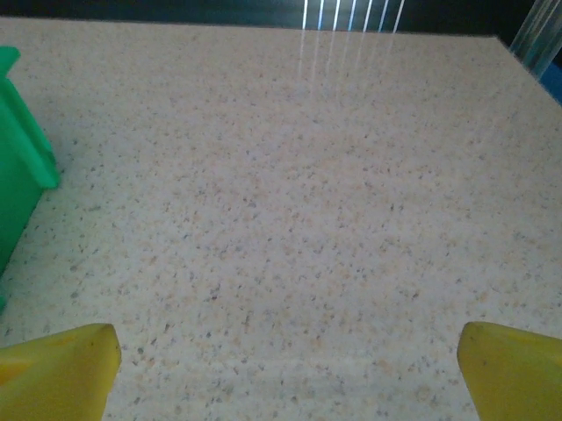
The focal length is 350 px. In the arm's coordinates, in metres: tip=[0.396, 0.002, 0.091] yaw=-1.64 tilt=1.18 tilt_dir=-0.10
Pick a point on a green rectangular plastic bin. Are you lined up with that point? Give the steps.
Green rectangular plastic bin: pixel (28, 168)
Where the gripper would land if lowered straight down: (275, 409)
Offset right in the picture ≈ -0.154 m
Offset up in the picture ≈ 0.124 m
Picture right, in the arm's axes = (cos(yaw), sin(yaw)) = (cos(-1.64), sin(-1.64)) = (-0.069, -0.998)
Picture up, in the arm's axes = (-sin(yaw), cos(yaw)) = (0.998, -0.069)
Move = offset right * picture right + offset up * picture up = -0.154 * (-0.069, -0.998) + 0.124 * (0.998, -0.069) = (0.134, 0.145) m
Goal = tip + move = (0.396, 0.002) + (0.134, 0.145) = (0.530, 0.147) m
Length of the move = sqrt(0.134^2 + 0.145^2) = 0.197 m
Lined up (within 0.02 m)? 0.197 >= 0.02, so no
